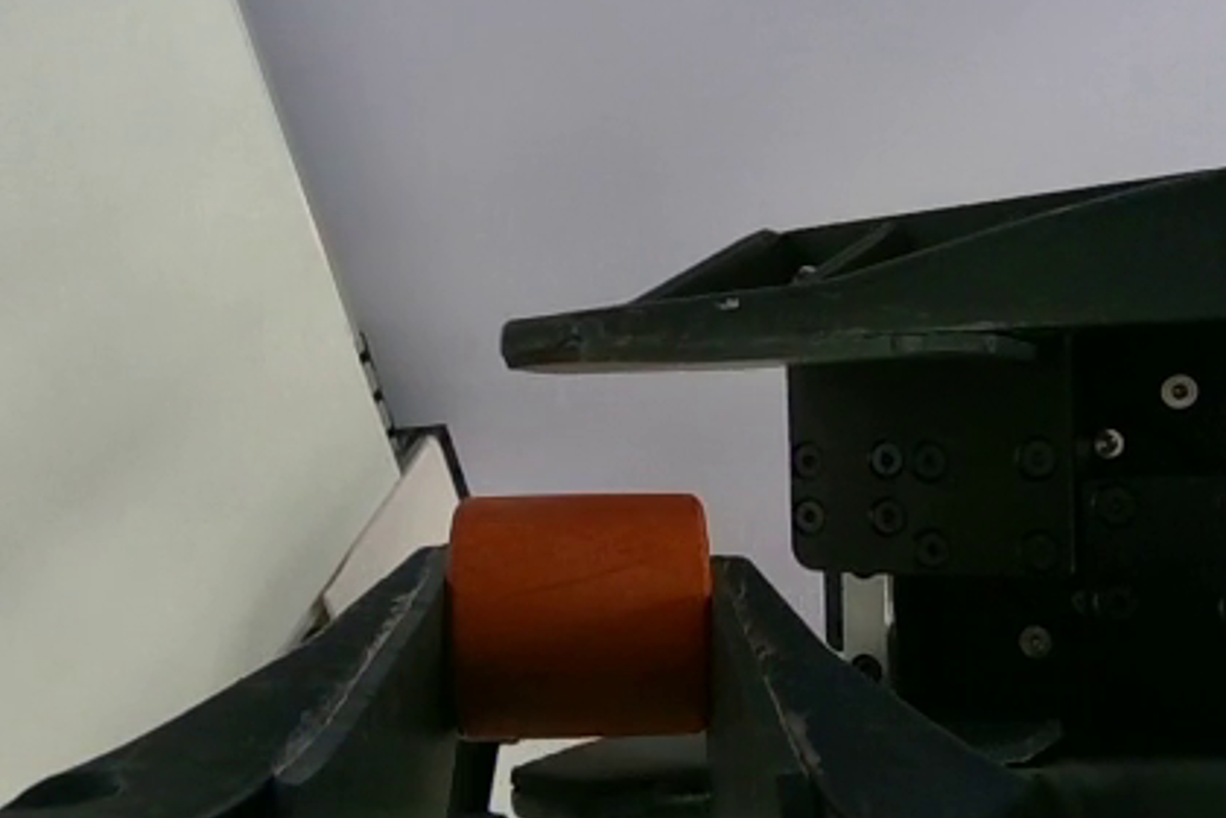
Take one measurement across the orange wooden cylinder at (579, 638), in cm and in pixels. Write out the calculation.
Physical size: about 2.7 cm
Edges: (579, 498), (579, 734)
Size in pixels = 734 - 498 = 236 px
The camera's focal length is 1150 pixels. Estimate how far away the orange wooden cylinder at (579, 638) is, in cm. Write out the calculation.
Distance = focal length * physical size / size in pixels = 1150 * 2.7 / 236 = 13.2 cm
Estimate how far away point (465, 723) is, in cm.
13.2
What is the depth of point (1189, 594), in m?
0.17
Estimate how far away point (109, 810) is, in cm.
6.5
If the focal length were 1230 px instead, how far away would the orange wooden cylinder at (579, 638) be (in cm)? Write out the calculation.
Distance = focal length * physical size / size in pixels = 1230 * 2.7 / 236 = 14.1 cm
